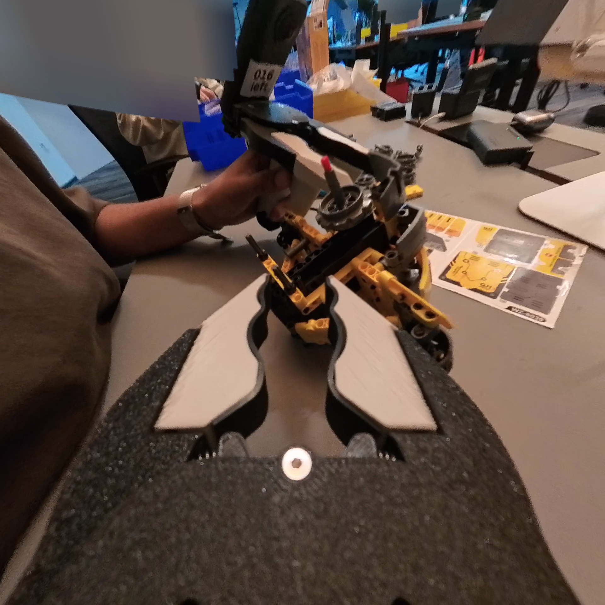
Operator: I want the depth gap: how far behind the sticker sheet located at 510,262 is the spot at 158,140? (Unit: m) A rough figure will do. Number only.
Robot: 0.76
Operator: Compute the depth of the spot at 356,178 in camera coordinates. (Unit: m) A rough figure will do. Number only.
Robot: 0.27
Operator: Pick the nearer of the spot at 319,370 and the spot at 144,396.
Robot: spot at 144,396
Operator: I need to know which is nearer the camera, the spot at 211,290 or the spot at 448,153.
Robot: spot at 211,290
